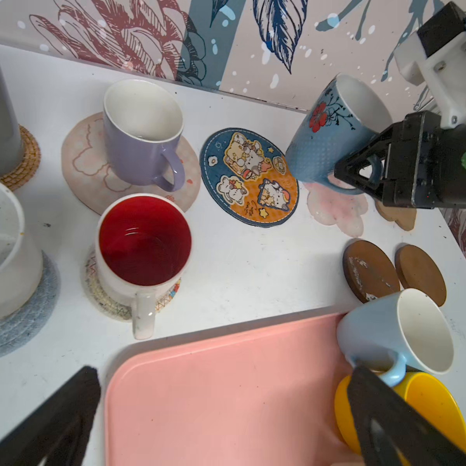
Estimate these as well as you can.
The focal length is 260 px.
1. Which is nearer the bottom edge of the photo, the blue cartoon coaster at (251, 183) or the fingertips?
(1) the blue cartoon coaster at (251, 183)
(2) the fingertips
(2)
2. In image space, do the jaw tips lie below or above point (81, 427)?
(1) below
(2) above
(2)
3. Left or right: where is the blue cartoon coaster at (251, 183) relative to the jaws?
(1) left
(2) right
(2)
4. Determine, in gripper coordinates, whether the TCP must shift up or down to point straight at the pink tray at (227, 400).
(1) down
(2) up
(1)
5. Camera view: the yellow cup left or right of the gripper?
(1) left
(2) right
(2)
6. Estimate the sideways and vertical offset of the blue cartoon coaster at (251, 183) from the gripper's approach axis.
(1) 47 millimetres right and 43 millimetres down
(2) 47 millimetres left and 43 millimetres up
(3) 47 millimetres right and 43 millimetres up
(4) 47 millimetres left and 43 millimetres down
(1)
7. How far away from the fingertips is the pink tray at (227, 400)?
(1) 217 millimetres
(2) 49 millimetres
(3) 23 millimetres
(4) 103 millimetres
(1)
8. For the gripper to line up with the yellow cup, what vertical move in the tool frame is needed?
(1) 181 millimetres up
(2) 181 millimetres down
(2)
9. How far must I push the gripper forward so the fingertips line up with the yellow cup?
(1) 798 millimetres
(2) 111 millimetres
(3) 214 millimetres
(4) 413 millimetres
(2)
